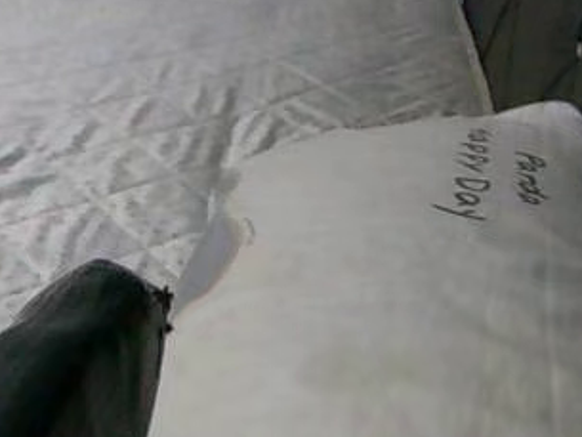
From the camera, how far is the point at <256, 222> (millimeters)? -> 497
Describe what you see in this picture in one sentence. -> A white pillow printed with dark script, including the words "Happy Day", lies on a white quilted bed surface, with a dark rounded object at the lower left and a dark area at the upper right.
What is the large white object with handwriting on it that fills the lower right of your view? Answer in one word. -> Pillow
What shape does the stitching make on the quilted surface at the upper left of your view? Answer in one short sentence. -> The stitching lines cross to make diamond shapes.
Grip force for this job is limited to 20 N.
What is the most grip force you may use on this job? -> 20 N
